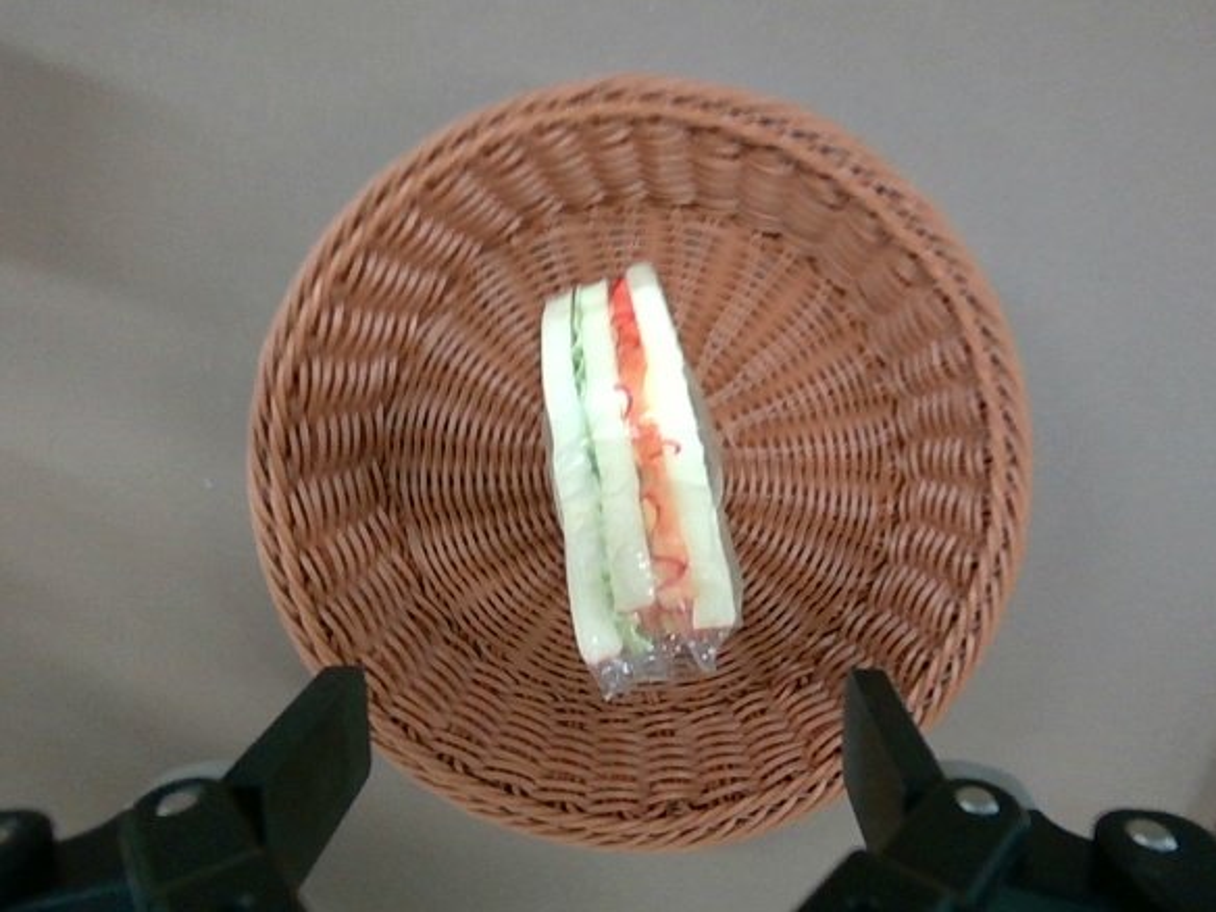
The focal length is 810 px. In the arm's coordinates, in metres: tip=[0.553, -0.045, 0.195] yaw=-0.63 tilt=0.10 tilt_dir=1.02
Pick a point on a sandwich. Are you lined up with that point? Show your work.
Sandwich: pixel (636, 486)
Spot straight below the gripper: (630, 587)
Offset right in the picture ≈ 0.001 m
Offset up in the picture ≈ 0.027 m
Picture right, in the arm's axes = (cos(yaw), sin(yaw)) = (cos(-0.63), sin(-0.63)) = (0.808, -0.589)
Picture up, in the arm's axes = (-sin(yaw), cos(yaw)) = (0.589, 0.808)
Move = offset right × picture right + offset up × picture up = 0.001 × (0.808, -0.589) + 0.027 × (0.589, 0.808) = (0.017, 0.021) m
Goal = tip + move = (0.553, -0.045) + (0.017, 0.021) = (0.570, -0.024) m
Distance to move = √(0.017² + 0.021²) = 0.027 m
Lined up (within 0.02 m)? 0.027 ≥ 0.02, so no
